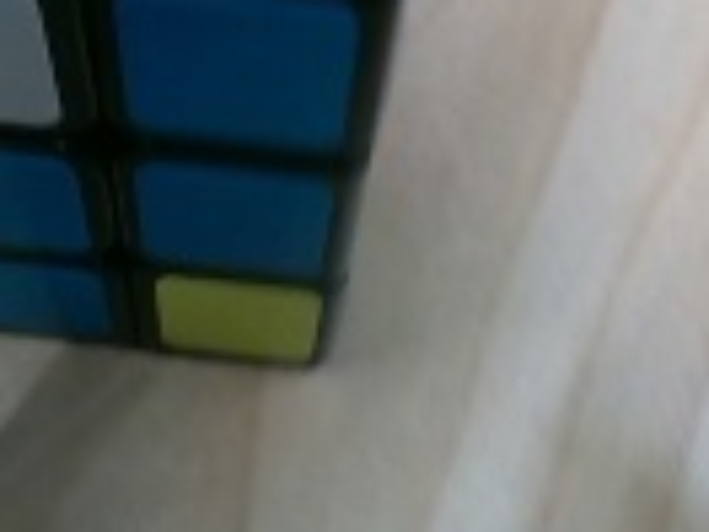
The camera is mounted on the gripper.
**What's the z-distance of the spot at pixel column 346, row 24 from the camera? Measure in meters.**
0.071 m

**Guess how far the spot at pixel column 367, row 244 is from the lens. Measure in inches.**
4.8 in

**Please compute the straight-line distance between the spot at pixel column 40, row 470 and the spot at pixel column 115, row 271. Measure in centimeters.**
2.2 cm

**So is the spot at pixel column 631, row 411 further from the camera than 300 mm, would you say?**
no

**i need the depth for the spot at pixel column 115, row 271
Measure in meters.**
0.101 m

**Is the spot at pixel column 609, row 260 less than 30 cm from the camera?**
yes

